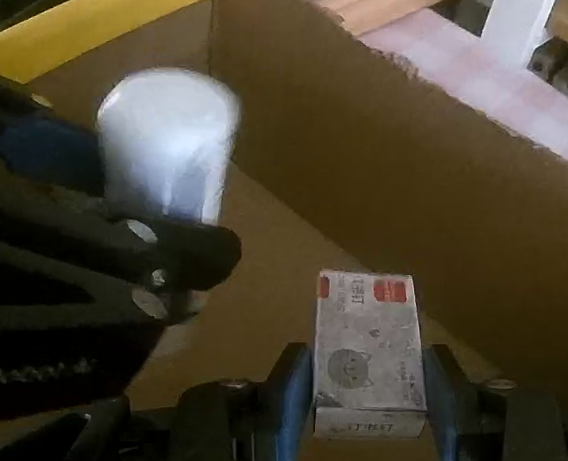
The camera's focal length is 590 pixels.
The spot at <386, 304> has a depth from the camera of 15.7 cm.
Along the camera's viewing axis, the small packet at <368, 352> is 14.4 cm out.
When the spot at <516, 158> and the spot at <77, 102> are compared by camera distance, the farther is the spot at <77, 102>.
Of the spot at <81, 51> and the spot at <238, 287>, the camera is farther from the spot at <238, 287>.
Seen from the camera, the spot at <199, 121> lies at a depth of 14.1 cm.
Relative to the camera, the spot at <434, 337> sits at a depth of 25.9 cm.
